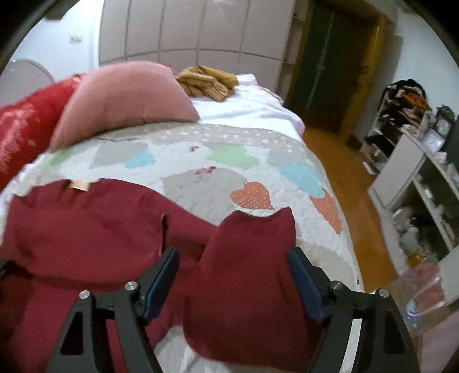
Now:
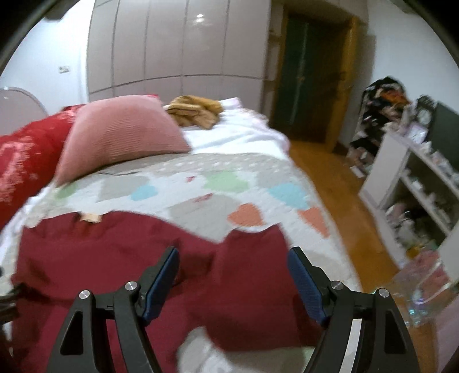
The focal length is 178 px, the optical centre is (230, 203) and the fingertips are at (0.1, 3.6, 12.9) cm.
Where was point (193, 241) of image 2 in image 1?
[187, 219]
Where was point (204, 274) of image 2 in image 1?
[197, 260]
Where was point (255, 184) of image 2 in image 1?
[265, 161]
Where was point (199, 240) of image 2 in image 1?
[194, 218]
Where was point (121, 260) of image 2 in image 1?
[105, 234]
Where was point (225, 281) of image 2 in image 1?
[221, 271]
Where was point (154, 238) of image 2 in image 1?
[144, 211]
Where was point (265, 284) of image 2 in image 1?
[268, 279]
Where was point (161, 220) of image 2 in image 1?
[154, 192]
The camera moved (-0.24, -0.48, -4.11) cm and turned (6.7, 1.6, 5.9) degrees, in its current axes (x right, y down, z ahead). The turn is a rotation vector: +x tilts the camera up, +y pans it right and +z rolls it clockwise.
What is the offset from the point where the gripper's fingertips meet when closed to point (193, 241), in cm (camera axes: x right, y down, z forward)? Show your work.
Same point in image 1: (187, 219)
Lens distortion: small
Without the rotation = (187, 219) rotated by (-6.7, -1.6, -5.9) degrees = (184, 245)
Parallax in x = 184 - 193 = -9 px, too small to triangulate
Estimated depth: about 23.2 cm
Right of the camera: about -5.0 cm
Down from the camera: about 5.0 cm
Offset = (right, down, depth) - fingertips = (-5.0, 5.0, 23.2) - (0.1, 3.6, 12.9) = (-5.1, 1.4, 10.3) cm
Between the fingers? no
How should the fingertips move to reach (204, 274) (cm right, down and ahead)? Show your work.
Same point in image 1: (197, 260)
Lens distortion: too large to triangulate
Estimated depth: about 20.6 cm
Right of the camera: about -3.3 cm
Down from the camera: about 8.7 cm
Offset = (right, down, depth) - fingertips = (-3.3, 8.7, 20.6) - (0.1, 3.6, 12.9) = (-3.4, 5.1, 7.7) cm
Between the fingers? no
